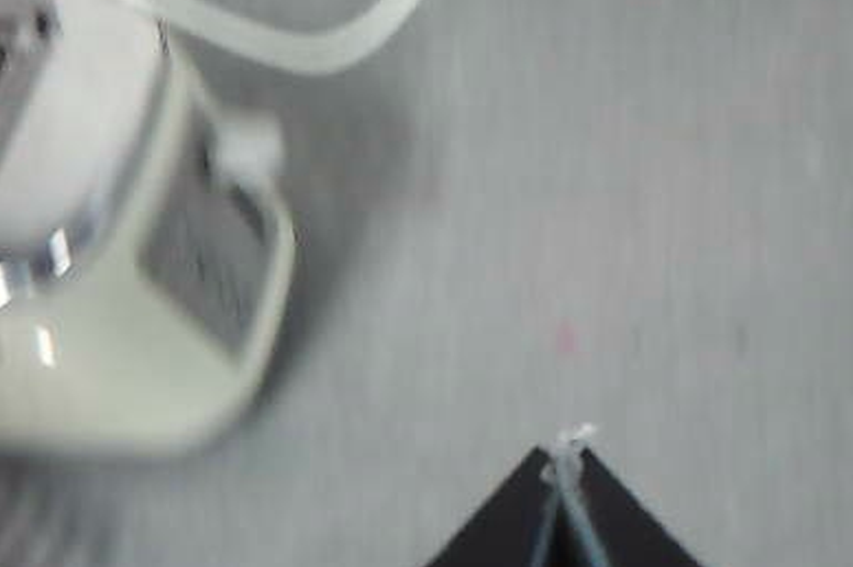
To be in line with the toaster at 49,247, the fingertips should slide 17.8cm left.
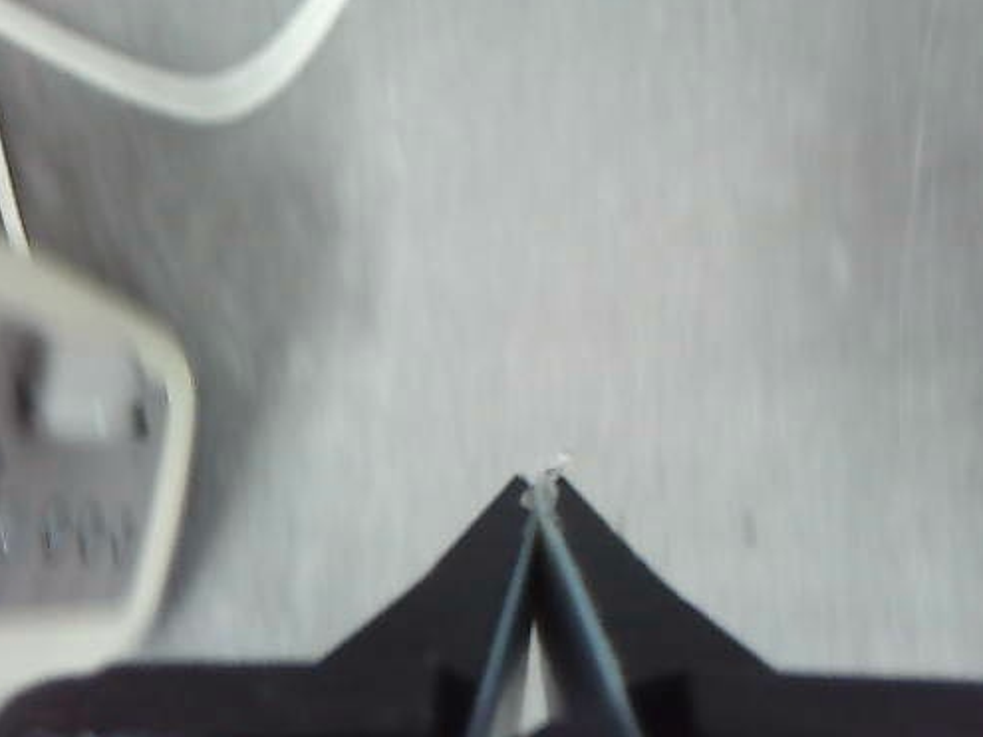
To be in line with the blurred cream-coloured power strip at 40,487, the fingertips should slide 15.4cm left.
